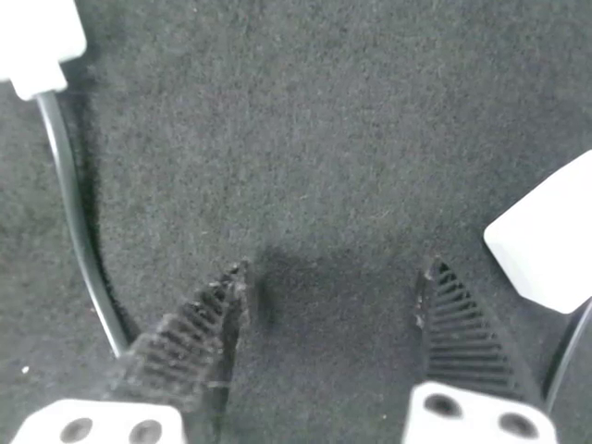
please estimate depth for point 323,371 13.8 centimeters
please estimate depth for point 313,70 12.6 centimeters
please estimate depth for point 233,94 12.4 centimeters
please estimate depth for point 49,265 12.4 centimeters
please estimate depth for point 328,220 13.2 centimeters
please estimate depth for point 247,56 12.3 centimeters
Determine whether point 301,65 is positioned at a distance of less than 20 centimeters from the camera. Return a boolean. true
